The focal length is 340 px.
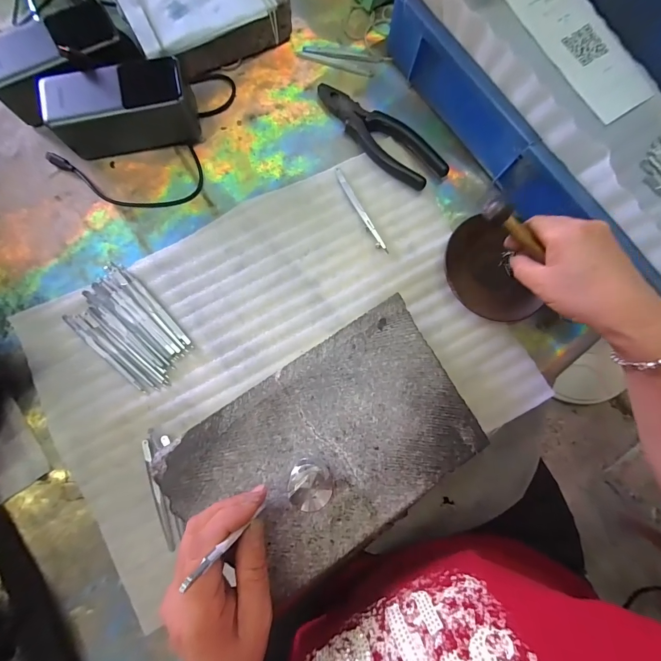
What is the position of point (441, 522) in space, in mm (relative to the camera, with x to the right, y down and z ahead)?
(122, 211, 375)

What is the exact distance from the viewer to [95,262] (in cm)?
34.5

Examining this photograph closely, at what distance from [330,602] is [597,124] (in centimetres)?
61.0

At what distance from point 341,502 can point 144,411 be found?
0.202 m

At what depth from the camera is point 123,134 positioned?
347 millimetres

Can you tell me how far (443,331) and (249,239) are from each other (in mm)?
224

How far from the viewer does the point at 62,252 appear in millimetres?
347

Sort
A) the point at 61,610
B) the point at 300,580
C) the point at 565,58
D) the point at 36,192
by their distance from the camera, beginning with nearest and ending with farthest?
the point at 300,580, the point at 61,610, the point at 36,192, the point at 565,58

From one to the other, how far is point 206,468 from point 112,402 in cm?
12.5

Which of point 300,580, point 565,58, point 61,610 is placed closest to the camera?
point 300,580

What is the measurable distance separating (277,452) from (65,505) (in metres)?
0.214

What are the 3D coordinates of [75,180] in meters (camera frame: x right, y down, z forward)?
(-0.264, -0.155, 0.355)

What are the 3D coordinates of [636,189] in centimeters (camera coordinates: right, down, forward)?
(35.5, -16.3, 39.7)

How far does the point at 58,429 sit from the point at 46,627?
170 millimetres

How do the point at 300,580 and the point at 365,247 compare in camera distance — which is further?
the point at 365,247

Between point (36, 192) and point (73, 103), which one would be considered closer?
point (73, 103)

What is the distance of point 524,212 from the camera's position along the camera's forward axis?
0.371m

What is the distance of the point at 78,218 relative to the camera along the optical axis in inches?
13.94

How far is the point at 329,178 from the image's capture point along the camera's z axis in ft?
1.225

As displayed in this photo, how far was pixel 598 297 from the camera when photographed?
0.263 metres

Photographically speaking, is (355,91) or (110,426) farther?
(355,91)

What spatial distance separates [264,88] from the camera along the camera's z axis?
0.386 metres

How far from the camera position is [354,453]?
0.926ft
